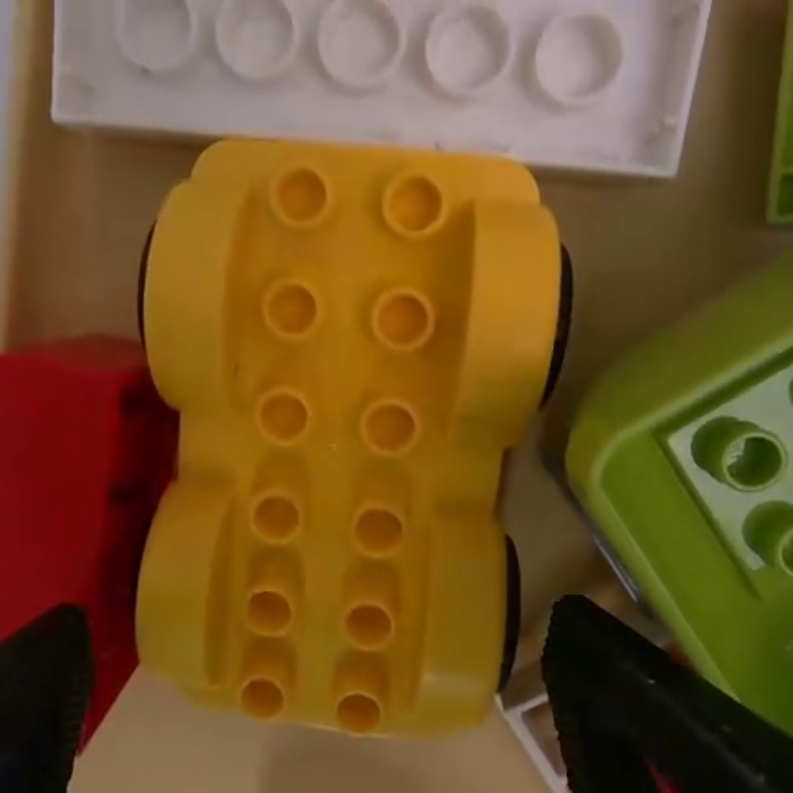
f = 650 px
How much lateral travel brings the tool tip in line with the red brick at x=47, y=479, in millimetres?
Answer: Left: 41 millimetres
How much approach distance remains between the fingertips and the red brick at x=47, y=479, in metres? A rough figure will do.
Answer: Roughly 0.01 metres
